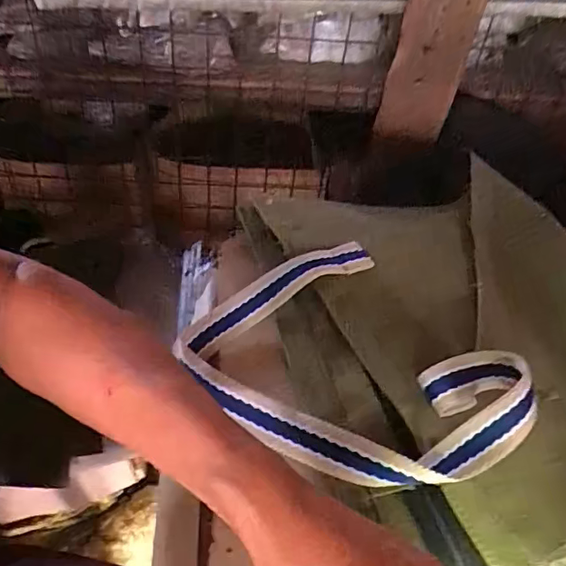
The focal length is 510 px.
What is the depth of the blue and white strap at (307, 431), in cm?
36.4
